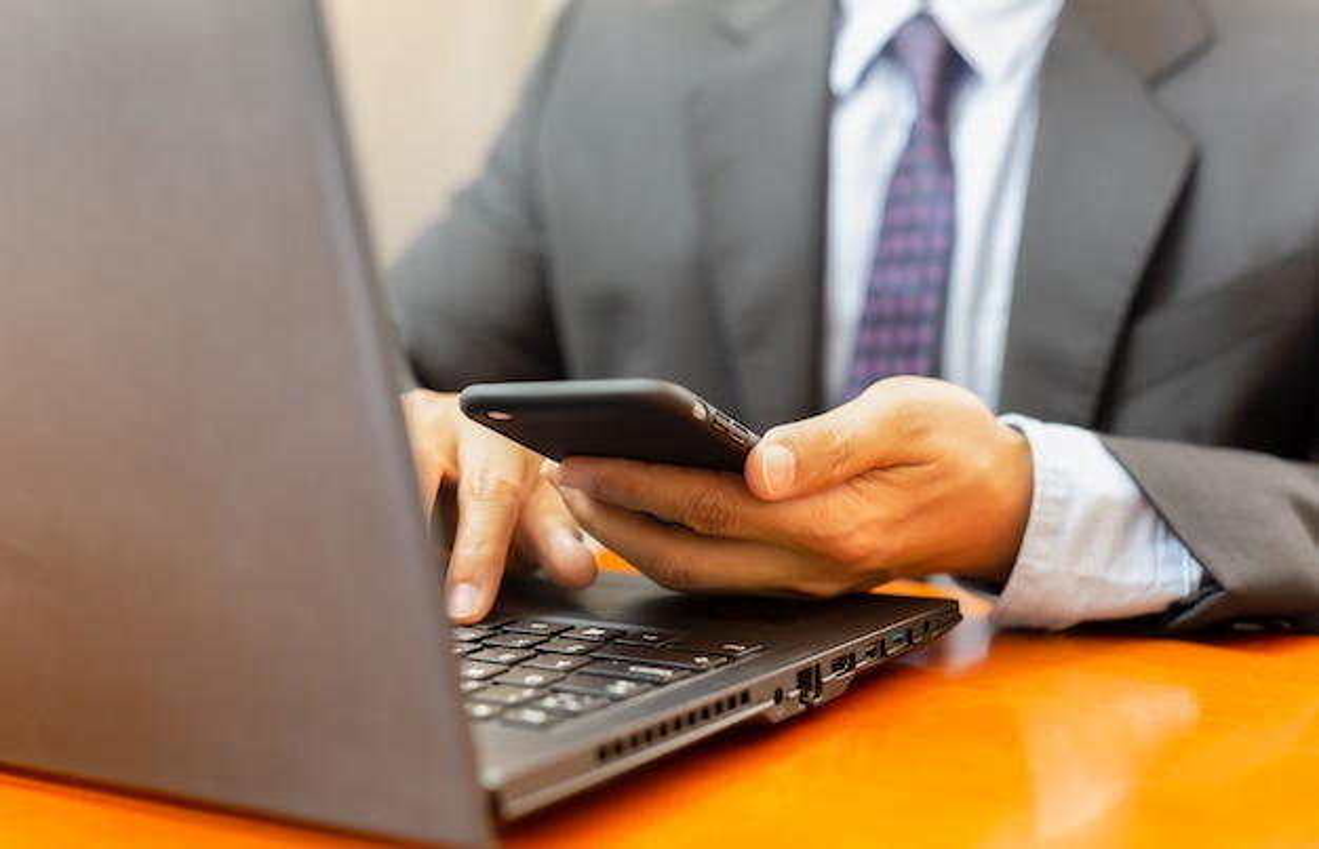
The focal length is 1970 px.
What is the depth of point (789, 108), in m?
1.04
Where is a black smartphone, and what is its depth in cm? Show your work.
Location: (612, 420)
Edges: (460, 401), (757, 439)
Span in pixels = sqrt((757 - 460)**2 + (439 - 401)**2) = 299 px
True span ~ 8.9 cm
Depth = focal length * true span / span in pixels = 1970 * 8.9 / 299 = 58.6 cm
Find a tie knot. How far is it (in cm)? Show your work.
Location: (928, 64)
Edges: (913, 17), (942, 119)
Span in pixels = sqrt((942 - 913)**2 + (119 - 17)**2) = 106 px
True span ~ 5.4 cm
Depth = focal length * true span / span in pixels = 1970 * 5.4 / 106 = 100.4 cm
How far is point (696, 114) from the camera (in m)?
1.06
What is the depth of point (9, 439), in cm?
49.2
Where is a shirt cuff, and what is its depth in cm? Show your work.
Location: (1088, 540)
Edges: (1041, 422), (1119, 618)
Span in pixels = sqrt((1119 - 1041)**2 + (618 - 422)**2) = 211 px
True span ~ 7.8 cm
Depth = focal length * true span / span in pixels = 1970 * 7.8 / 211 = 72.8 cm
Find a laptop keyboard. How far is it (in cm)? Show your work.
Location: (572, 666)
Edges: (460, 675), (759, 649)
Span in pixels = sqrt((759 - 460)**2 + (675 - 649)**2) = 300 px
True span ~ 8.7 cm
Depth = focal length * true span / span in pixels = 1970 * 8.7 / 300 = 57.1 cm
